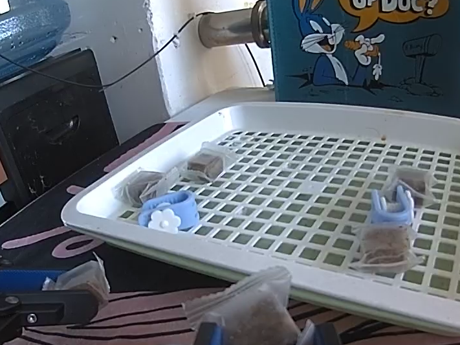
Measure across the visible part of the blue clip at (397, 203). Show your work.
Real span: about 2.7 cm
Edges: (371, 203), (414, 204)
Apparent span = sqrt((414 - 371)^2 + (204 - 203)^2) = 43 px
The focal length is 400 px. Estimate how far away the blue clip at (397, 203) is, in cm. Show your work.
Distance from the camera = focal length * real span / apparent span = 400 * 2.7 / 43 = 25.1 cm
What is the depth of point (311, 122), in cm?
39.7
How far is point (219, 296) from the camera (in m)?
0.14
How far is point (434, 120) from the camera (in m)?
0.34
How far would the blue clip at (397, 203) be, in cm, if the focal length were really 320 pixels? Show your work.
Distance from the camera = focal length * real span / apparent span = 320 * 2.7 / 43 = 20.1 cm
